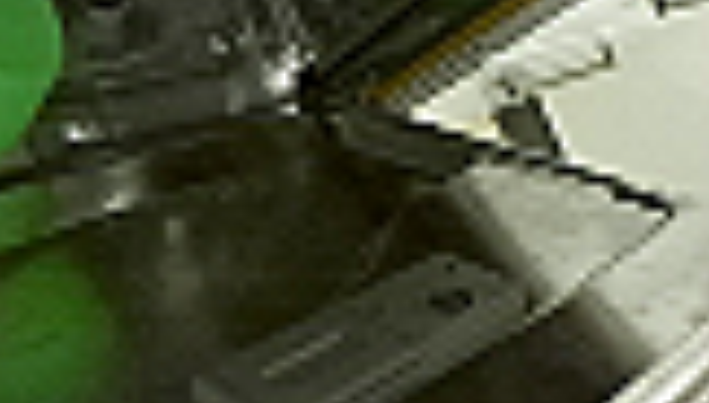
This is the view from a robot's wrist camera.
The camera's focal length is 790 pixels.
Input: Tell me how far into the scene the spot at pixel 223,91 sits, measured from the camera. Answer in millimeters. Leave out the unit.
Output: 963
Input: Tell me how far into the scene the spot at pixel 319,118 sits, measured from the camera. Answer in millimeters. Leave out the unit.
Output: 919
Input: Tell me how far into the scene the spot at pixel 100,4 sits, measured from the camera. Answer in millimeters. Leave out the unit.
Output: 910
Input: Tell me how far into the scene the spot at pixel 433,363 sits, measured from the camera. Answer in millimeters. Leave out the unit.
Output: 435
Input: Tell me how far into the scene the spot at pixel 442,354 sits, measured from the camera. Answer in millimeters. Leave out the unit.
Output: 441
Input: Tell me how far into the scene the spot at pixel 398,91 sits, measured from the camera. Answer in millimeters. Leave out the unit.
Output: 907
